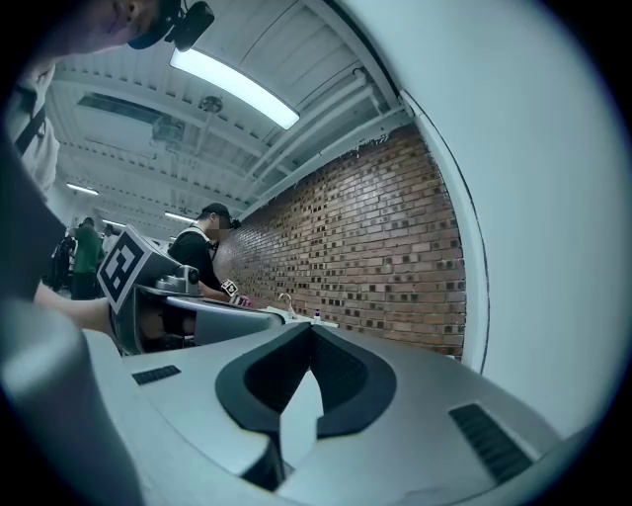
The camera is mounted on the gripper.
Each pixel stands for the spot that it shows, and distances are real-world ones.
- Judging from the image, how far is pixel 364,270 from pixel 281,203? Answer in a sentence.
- My estimate is 1.53 m.
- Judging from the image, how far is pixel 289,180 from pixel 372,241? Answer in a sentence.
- My estimate is 1.46 m.
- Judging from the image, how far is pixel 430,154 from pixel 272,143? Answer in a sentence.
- My estimate is 1.84 m.
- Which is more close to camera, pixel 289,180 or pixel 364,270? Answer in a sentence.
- Pixel 364,270 is nearer the lens.
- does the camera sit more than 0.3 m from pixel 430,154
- yes
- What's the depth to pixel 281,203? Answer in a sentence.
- That's 2.02 m.
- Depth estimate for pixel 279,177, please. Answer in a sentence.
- I'd estimate 2.31 m.
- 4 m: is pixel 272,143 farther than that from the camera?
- no
